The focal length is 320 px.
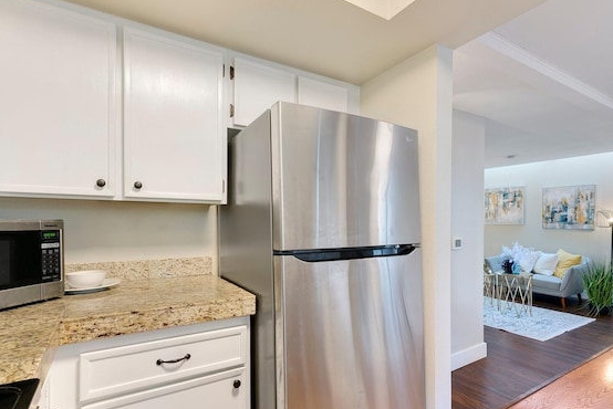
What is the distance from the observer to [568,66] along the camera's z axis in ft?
7.43

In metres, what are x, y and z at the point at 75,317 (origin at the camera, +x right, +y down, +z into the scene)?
(-0.73, 0.36, 0.99)

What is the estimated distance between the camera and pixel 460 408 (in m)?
2.11

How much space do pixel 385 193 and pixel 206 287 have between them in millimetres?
921

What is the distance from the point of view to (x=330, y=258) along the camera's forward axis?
124cm

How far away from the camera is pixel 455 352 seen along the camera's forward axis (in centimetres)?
273

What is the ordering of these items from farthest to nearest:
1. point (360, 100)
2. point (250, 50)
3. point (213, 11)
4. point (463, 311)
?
point (463, 311), point (360, 100), point (250, 50), point (213, 11)

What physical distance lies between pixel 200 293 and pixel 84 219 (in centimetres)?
73

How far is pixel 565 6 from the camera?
65.0 inches

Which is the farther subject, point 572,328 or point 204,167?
point 572,328

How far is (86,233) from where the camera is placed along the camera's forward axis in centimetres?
154

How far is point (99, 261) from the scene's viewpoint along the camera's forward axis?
156 cm

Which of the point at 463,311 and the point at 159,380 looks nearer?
the point at 159,380

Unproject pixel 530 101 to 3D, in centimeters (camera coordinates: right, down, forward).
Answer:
(201, -92, 288)

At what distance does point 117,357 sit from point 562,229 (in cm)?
686

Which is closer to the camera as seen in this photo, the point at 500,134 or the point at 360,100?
the point at 360,100

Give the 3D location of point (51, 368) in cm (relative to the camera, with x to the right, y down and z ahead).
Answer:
(-79, 51, 97)

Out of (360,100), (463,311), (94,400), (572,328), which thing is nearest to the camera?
(94,400)

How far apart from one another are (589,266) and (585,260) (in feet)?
0.85

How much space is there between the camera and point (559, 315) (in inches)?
169

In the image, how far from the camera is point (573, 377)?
2.51 m

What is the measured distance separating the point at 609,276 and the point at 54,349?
6212 millimetres

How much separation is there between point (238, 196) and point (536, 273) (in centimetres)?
560
